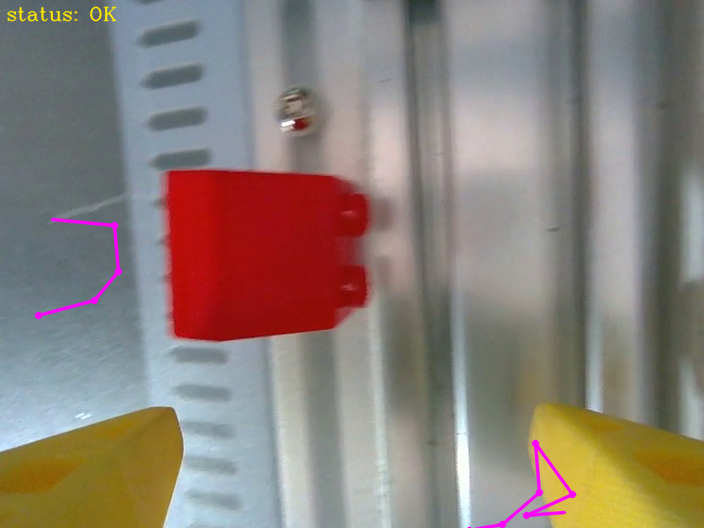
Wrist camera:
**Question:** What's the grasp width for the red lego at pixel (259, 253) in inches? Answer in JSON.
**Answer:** {"answer_in": 1.7}

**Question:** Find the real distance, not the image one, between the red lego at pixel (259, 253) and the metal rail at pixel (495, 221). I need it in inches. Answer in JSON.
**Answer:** {"answer_in": 2.1}

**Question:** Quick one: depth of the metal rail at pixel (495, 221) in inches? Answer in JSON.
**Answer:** {"answer_in": 3.9}

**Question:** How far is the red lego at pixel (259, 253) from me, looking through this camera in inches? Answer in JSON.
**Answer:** {"answer_in": 3.4}

